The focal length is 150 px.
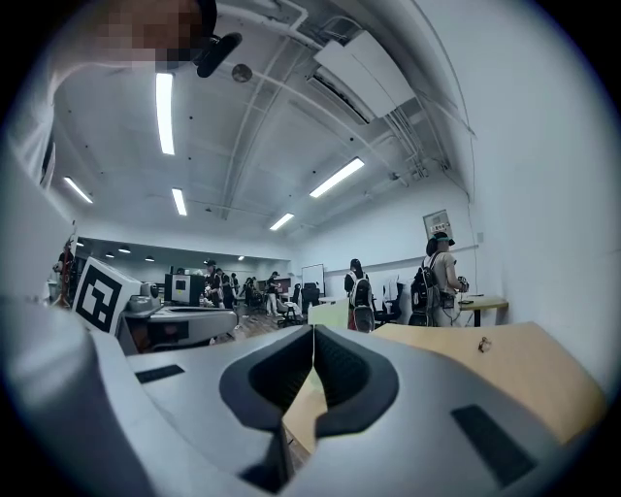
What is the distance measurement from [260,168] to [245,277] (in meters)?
4.046

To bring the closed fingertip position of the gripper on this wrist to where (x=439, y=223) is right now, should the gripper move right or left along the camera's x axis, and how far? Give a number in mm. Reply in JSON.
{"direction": "right", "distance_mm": 2389}

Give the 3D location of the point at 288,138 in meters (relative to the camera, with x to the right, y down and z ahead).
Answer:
(-0.413, -2.019, 2.197)

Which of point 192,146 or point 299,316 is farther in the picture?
point 299,316

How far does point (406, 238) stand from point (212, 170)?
4549 millimetres

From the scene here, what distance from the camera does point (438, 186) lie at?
2212 millimetres

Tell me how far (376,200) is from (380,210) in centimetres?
29.3

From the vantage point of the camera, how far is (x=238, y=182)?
3094mm

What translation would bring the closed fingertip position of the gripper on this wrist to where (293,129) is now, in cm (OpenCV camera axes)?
(-30.3, -211.2, 192.1)

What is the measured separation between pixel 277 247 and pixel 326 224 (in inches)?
85.55

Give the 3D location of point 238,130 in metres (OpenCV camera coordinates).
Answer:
(-1.270, -2.099, 1.937)

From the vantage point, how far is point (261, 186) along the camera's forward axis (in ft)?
11.514

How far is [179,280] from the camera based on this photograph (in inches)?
70.85

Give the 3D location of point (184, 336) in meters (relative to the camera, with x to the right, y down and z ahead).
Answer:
(-0.131, 0.087, 0.110)

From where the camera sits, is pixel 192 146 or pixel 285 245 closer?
pixel 192 146

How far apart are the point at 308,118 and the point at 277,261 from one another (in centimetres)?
507.2

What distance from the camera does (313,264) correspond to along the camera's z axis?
5.084m

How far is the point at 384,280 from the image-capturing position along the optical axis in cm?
311.6

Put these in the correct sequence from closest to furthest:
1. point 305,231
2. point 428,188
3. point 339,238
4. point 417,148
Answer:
point 417,148 → point 428,188 → point 339,238 → point 305,231

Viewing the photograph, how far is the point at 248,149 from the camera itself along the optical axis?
220.1 centimetres

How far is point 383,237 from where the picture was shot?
124.50 inches

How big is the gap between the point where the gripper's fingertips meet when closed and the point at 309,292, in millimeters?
3860

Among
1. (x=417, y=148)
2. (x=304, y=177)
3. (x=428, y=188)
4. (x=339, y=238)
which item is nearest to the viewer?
(x=417, y=148)

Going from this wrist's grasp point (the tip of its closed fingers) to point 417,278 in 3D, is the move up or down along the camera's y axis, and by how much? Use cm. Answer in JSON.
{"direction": "down", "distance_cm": 20.5}

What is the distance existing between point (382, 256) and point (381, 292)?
0.828 meters

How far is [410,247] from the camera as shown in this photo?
266.3 centimetres
